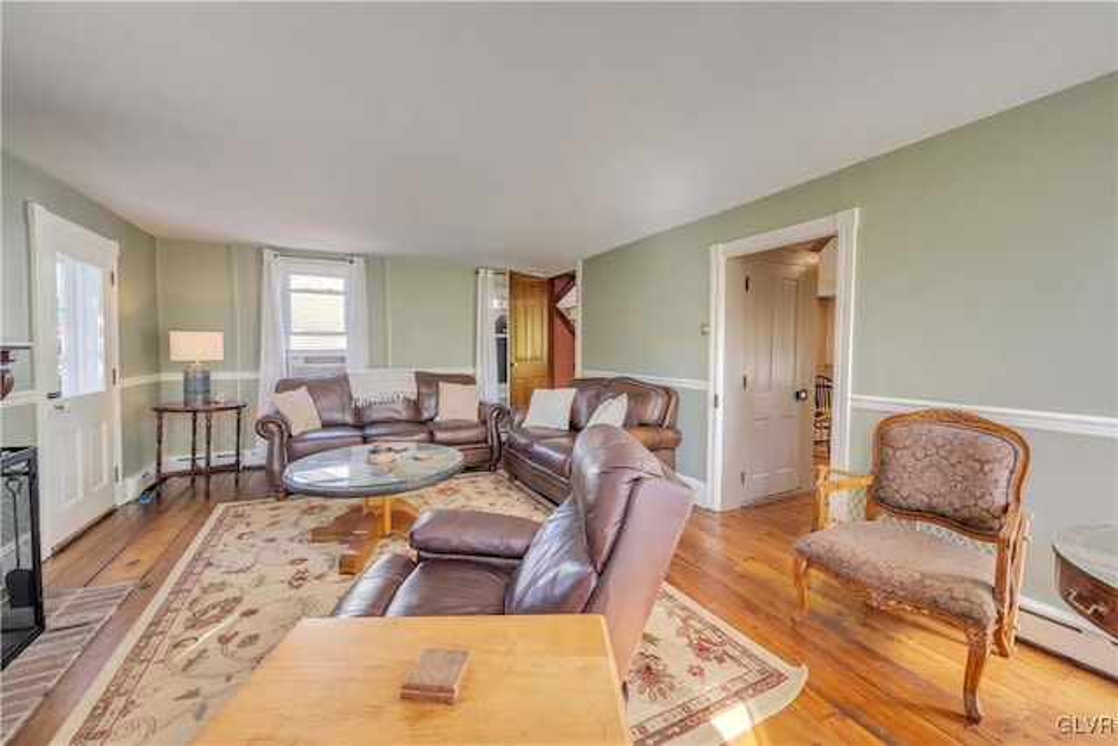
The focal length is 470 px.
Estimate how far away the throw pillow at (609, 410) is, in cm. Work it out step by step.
Edge pixels: (589, 417), (626, 417)
Real size ≈ 29.1 cm
Size in pixels = 626 - 589 = 37 px
Distance = focal length · real size / size in pixels = 470 · 29.1 / 37 = 369.6 cm
